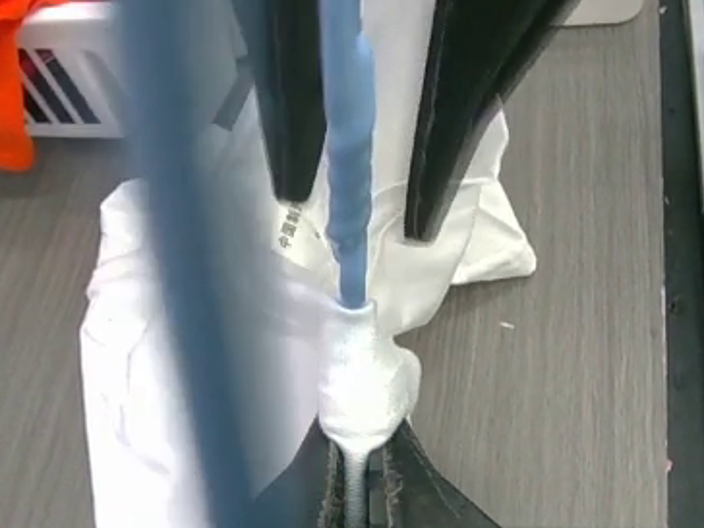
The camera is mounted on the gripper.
[request] Tell me which of pixel (x=293, y=200) and pixel (x=484, y=29) is more distant from the lens.
[reply] Pixel (x=293, y=200)
[request] Is it pixel (x=577, y=196) or pixel (x=159, y=474) that's farther from the camera?
[reply] Pixel (x=577, y=196)
[request] Range to pixel (x=679, y=33)?
[reply] 588 mm
[request] Quick one: pixel (x=436, y=49) nearer the lens than pixel (x=157, y=480)?
[reply] Yes
[request] Measure pixel (x=436, y=49) to pixel (x=157, y=480), straight line.
[reply] 367 mm
[request] distance pixel (x=293, y=200) and pixel (x=159, y=474)
[reply] 317 mm
[request] How far from pixel (x=679, y=33) is pixel (x=577, y=196)?
[reply] 177 mm
